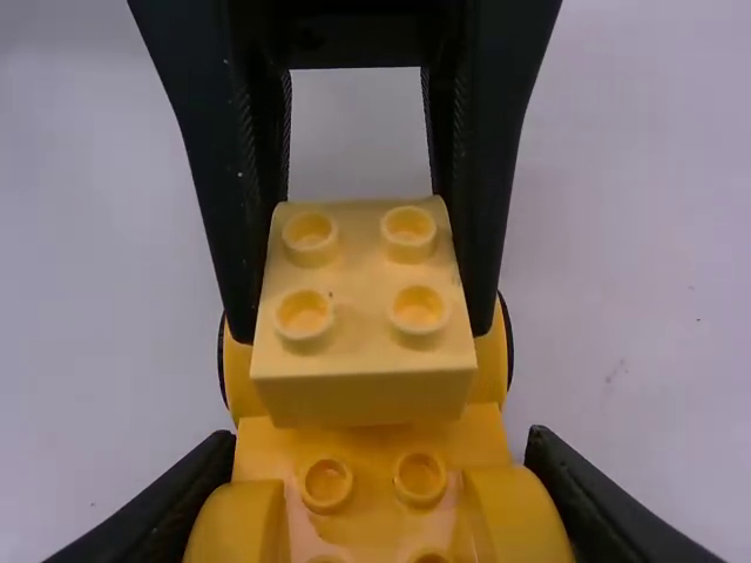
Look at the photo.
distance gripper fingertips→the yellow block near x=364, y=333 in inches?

Approximately 1.5 in.

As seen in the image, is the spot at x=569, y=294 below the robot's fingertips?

No.

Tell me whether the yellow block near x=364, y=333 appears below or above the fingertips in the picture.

Above.

